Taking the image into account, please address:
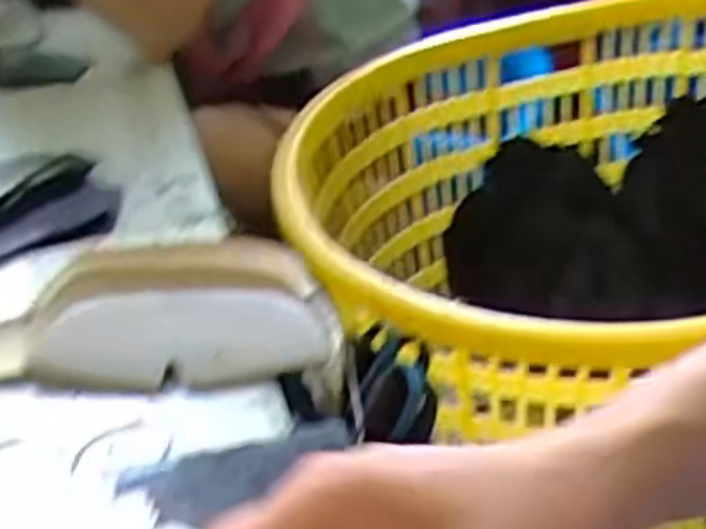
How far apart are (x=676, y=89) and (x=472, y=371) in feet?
1.634

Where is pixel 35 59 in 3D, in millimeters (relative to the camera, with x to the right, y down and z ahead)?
(-332, -215, 962)

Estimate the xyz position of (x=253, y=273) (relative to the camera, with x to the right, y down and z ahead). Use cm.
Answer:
(-5.9, 0.6, 54.7)

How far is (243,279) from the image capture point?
21.44 inches

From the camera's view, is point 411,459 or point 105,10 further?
point 105,10

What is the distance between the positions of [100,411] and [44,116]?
400 mm

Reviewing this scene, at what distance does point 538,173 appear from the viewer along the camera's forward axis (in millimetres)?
971

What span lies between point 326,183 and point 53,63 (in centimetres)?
34.9

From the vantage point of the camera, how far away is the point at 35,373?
50.5 cm

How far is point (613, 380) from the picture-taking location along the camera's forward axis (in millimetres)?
591

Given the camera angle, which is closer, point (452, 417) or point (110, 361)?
point (110, 361)

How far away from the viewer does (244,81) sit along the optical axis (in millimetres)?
1018

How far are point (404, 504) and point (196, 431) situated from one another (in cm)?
24.7

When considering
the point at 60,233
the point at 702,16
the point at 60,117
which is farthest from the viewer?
the point at 702,16

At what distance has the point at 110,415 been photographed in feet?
1.612

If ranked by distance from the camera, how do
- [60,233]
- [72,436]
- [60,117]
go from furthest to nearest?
1. [60,117]
2. [60,233]
3. [72,436]

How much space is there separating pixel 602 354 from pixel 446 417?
0.161 meters

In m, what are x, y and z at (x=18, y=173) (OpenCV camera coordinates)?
(-0.256, -0.070, 0.703)

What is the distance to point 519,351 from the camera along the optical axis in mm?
573

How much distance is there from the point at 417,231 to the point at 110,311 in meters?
0.491

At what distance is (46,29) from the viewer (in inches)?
38.49

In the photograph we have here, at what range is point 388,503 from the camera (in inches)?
10.12

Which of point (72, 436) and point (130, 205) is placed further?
point (130, 205)
